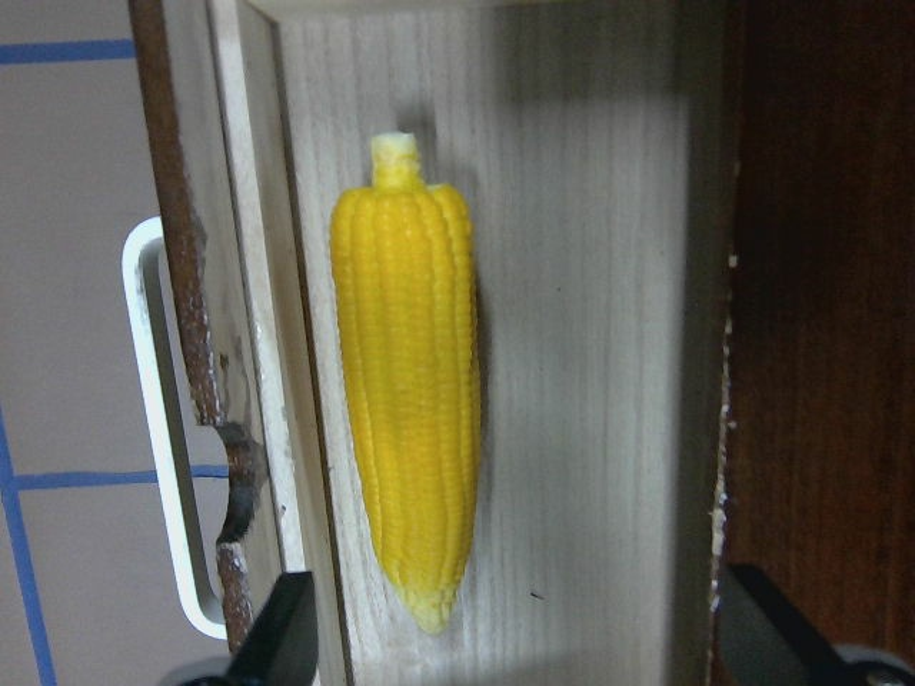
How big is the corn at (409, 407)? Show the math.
Actual span ≈ 19.1 cm
Edge pixels: (395, 133), (422, 628)
Span in the image = √((422 − 395)² + (628 − 133)²) = 496 px
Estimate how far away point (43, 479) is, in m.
0.396
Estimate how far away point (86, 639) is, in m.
0.418
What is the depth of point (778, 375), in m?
0.183
